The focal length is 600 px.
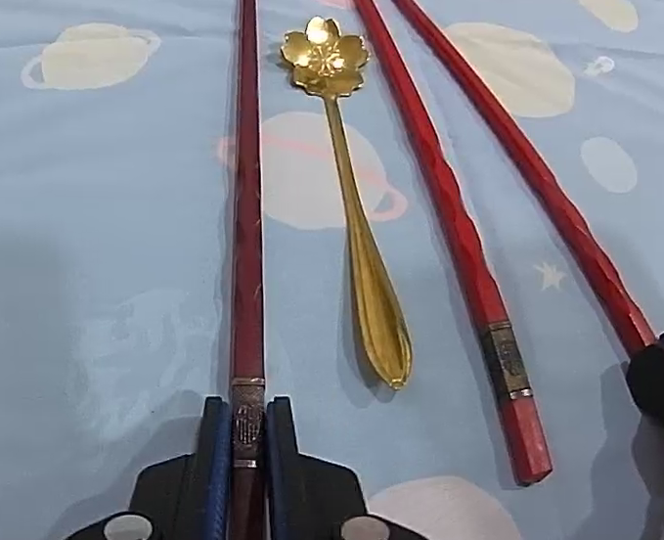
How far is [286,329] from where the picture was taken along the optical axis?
141mm

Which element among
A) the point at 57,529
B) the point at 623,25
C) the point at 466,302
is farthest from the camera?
the point at 623,25

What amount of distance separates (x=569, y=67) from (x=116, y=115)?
16.9 centimetres

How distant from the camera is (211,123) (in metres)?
0.17

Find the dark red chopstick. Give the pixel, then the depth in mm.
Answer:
(248, 171), 159 mm

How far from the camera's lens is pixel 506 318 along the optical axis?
150mm

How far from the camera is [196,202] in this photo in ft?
0.50

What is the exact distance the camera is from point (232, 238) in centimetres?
15.0

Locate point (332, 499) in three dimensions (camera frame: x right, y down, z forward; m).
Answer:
(0.001, 0.035, 0.086)

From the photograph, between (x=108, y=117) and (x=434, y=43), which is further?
(x=434, y=43)

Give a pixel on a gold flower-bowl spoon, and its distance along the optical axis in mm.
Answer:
(349, 181), 166 mm

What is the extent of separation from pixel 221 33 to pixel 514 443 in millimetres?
153

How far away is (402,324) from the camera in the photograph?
0.468 ft

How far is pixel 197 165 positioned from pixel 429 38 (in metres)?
0.10

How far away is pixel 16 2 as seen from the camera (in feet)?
0.59

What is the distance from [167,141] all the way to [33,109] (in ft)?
0.14

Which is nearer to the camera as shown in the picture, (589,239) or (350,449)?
(350,449)

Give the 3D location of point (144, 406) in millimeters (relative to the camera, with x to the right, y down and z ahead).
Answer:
(-41, 30, 125)

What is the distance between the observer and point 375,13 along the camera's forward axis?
0.20 m
